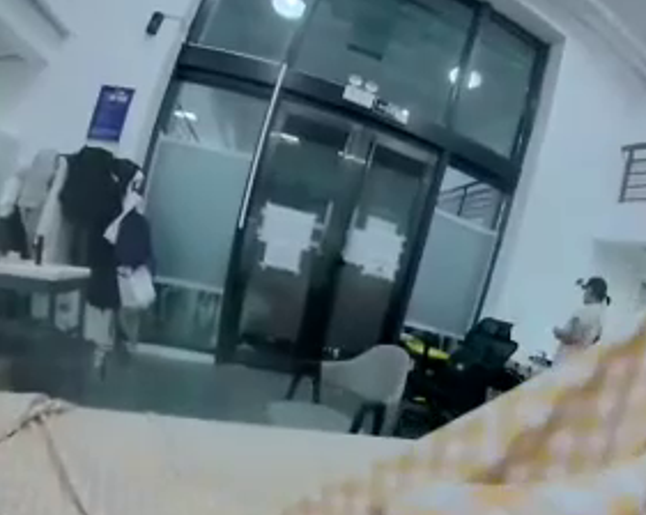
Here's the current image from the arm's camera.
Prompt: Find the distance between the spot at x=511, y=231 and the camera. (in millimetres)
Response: About 3451 millimetres.

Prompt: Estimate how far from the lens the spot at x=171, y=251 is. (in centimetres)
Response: Maybe 317.8 centimetres.

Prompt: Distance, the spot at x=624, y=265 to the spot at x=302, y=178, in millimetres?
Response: Estimated: 3965 millimetres.

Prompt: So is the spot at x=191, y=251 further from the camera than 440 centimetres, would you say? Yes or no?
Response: No.

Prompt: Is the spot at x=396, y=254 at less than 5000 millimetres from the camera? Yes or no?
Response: Yes.

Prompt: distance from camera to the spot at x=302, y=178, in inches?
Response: Looks like 131.2 inches.

